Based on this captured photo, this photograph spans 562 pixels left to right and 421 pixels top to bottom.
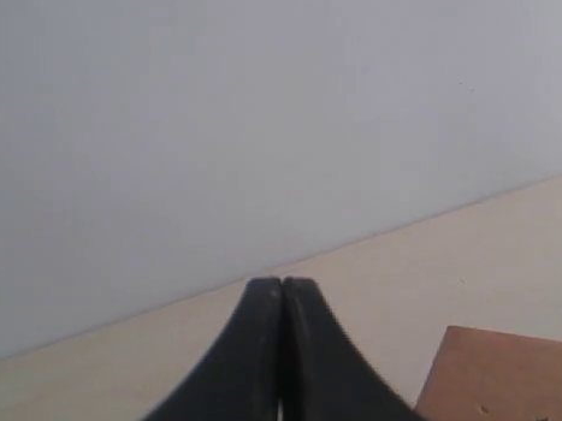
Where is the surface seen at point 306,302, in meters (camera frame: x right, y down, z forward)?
(0.004, 0.016, 0.105)

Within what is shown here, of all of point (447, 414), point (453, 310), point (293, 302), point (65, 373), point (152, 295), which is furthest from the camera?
point (152, 295)

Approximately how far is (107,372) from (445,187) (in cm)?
45.4

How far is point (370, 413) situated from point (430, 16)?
0.655 meters

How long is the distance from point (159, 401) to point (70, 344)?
18.2 centimetres

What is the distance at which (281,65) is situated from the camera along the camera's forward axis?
0.644 m

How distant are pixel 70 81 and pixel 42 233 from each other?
175 millimetres

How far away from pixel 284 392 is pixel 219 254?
0.625 metres

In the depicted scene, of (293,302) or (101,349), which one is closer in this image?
(293,302)

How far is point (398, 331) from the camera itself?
59.0 centimetres

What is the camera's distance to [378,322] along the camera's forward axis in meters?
0.609

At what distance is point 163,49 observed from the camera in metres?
0.609

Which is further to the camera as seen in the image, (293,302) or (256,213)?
(256,213)

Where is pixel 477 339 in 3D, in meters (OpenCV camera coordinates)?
(0.125, 0.082, 0.388)

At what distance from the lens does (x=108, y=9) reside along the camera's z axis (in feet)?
1.902

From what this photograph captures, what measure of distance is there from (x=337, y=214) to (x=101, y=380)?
32.4 cm

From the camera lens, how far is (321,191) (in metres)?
0.719

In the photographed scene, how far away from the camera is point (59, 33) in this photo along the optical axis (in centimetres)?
57.9

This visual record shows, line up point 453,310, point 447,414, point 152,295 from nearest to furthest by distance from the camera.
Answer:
point 447,414 < point 453,310 < point 152,295

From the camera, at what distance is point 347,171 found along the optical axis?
715 millimetres

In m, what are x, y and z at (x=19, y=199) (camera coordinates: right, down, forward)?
(-0.279, -0.013, 0.639)

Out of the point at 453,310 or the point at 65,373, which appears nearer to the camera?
the point at 453,310

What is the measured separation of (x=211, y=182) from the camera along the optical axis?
681mm
